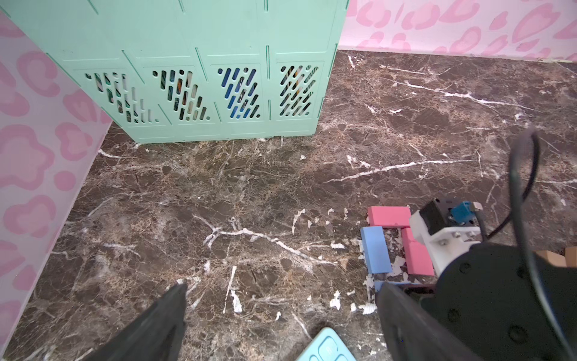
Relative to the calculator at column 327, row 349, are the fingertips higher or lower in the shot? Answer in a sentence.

In the shot, the fingertips appear higher than the calculator at column 327, row 349.

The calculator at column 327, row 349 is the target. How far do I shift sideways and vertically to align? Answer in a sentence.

Go 5.5 cm to the right and 19.1 cm down.

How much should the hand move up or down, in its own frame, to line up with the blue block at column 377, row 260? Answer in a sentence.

In the tool frame, the vertical correction needed to align with the blue block at column 377, row 260 is 13.3 cm down.

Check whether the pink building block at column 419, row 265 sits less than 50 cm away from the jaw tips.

Yes

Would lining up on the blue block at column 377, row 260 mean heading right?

Yes

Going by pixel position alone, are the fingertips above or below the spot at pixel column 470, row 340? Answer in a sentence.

In the camera image, the fingertips are above the spot at pixel column 470, row 340.

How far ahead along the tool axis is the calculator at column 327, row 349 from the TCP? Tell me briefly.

About 6.8 cm along the axis.

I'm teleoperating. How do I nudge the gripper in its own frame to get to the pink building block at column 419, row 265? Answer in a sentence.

Using the gripper's own axes, the move from the fingertips to the pink building block at column 419, row 265 is 19.2 cm to the right, 13.8 cm down and 13.8 cm forward.

